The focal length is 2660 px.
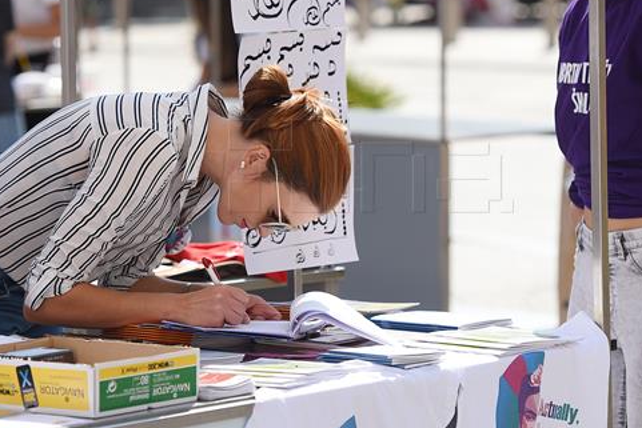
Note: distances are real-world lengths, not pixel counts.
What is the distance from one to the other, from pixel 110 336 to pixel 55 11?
763cm

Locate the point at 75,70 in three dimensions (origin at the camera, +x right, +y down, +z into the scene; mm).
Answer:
(-541, -318, 5842)

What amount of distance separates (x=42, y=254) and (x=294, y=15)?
1.19 m

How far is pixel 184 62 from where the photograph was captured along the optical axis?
26.4 metres

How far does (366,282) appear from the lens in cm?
918

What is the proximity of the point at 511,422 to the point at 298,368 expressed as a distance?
0.41 metres

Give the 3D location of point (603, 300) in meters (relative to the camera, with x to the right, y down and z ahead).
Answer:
(0.50, 0.15, 4.74)

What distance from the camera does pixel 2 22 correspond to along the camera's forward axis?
410 inches

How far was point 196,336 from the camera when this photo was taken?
15.8 ft

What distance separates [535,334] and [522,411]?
0.87ft

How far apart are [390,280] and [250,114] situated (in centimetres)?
466

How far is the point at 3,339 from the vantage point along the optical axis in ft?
14.4

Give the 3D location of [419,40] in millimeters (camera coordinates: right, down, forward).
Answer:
(1127, -1980, 30299)

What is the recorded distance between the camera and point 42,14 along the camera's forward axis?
12.4 m

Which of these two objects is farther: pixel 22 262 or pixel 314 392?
pixel 22 262

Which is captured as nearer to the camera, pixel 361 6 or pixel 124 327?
pixel 124 327

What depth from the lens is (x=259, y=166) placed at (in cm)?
450

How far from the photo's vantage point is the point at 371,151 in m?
8.66

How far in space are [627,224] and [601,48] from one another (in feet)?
1.33

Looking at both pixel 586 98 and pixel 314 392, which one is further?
pixel 586 98

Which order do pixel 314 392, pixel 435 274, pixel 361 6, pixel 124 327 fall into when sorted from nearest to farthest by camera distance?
1. pixel 314 392
2. pixel 124 327
3. pixel 435 274
4. pixel 361 6

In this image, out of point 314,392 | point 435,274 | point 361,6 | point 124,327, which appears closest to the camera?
point 314,392

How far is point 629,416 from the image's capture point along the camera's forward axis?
495 cm
